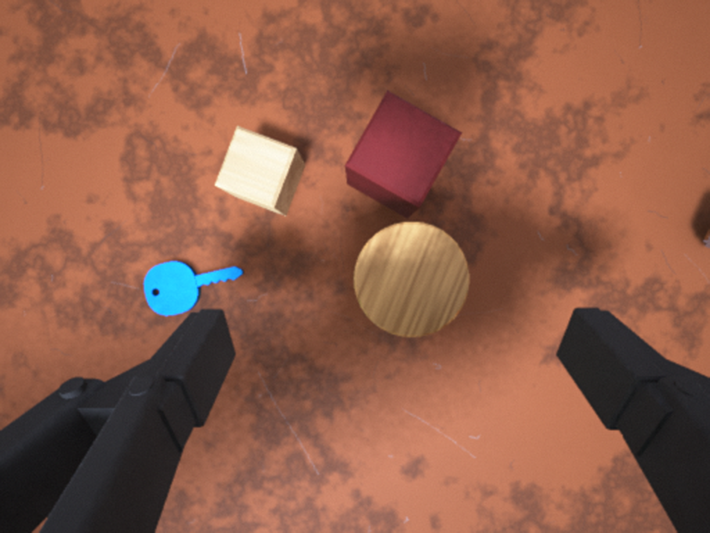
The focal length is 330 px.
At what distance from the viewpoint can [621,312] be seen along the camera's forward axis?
164 mm

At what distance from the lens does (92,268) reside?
16.6cm

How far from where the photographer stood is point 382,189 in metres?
0.136

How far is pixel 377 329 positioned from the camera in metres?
0.165

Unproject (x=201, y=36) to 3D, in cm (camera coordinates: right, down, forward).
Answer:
(-7.7, -11.5, 16.5)

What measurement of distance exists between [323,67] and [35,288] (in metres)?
0.183

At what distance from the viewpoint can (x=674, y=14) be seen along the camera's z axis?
16.3 centimetres

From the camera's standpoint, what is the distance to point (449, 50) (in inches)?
6.46

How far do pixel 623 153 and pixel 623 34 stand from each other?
0.194 ft

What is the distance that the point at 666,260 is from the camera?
6.45 inches

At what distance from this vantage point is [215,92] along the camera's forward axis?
0.165m

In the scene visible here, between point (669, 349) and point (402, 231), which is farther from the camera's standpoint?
point (669, 349)

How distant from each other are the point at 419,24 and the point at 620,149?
11.8cm

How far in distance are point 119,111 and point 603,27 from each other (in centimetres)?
24.6

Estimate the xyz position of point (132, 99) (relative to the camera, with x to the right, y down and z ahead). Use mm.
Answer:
(-112, -84, 165)

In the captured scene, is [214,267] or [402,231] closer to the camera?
[402,231]

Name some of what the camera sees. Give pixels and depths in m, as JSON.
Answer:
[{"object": "block", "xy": [400, 154], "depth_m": 0.130}, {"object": "cylinder", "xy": [411, 279], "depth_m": 0.108}, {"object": "key", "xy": [180, 286], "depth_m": 0.162}]
